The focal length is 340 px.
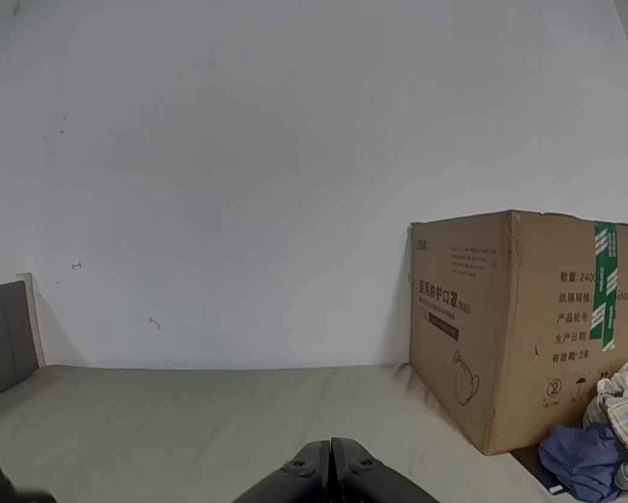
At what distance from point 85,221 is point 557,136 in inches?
76.33

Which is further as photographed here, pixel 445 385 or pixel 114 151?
pixel 114 151

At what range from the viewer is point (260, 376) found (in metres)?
1.055

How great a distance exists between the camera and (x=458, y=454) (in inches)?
22.74

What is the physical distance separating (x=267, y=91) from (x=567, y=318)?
3.740ft

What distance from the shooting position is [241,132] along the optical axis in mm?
1144

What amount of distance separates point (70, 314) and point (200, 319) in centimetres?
57.9

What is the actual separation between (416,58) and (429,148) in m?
0.371

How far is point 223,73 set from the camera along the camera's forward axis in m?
1.136

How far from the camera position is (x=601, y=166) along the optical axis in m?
1.174

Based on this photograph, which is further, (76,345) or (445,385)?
(76,345)

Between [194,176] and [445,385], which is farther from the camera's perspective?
[194,176]

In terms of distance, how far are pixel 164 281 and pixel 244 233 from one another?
0.341 meters

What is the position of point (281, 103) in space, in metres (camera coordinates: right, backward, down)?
(-0.119, -1.145, -0.525)

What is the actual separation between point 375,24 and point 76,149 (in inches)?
49.43

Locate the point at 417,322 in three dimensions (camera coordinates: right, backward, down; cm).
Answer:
(35.0, -109.9, 23.7)

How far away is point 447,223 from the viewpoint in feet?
2.789

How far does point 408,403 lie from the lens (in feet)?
2.752

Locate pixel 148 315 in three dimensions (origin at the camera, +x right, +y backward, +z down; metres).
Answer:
(-0.613, -1.148, 0.219)

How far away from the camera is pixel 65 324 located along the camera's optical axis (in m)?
1.134

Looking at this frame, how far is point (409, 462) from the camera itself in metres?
0.567
